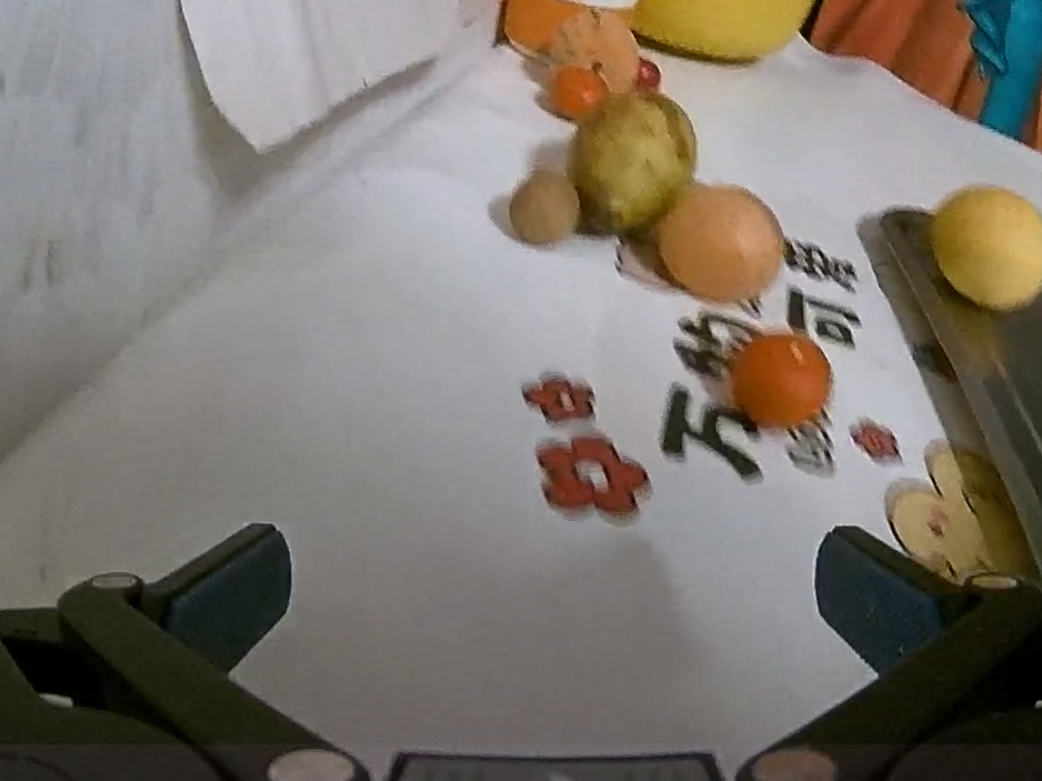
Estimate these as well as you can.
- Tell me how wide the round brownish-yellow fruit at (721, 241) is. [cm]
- approx. 4.6 cm
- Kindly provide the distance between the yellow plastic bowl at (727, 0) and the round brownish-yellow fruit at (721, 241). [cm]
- approx. 29.9 cm
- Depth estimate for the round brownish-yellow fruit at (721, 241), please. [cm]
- approx. 29.5 cm
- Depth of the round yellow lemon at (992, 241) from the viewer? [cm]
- approx. 33.7 cm
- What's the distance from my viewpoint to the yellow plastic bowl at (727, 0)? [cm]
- approx. 51.8 cm
